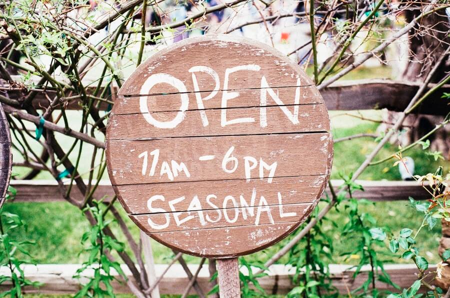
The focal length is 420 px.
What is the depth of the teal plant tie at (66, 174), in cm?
209.6
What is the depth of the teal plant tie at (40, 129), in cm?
174.6
